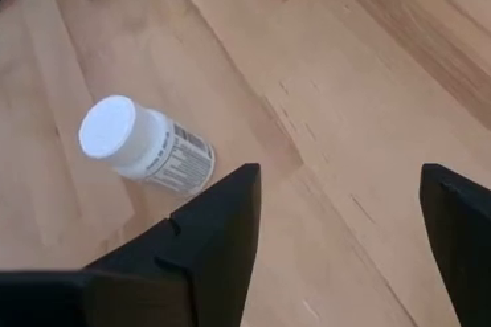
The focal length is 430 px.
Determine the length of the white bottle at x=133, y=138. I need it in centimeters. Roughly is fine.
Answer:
10 cm
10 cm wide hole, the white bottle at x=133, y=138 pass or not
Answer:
yes
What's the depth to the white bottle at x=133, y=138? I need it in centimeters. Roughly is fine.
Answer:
27 cm
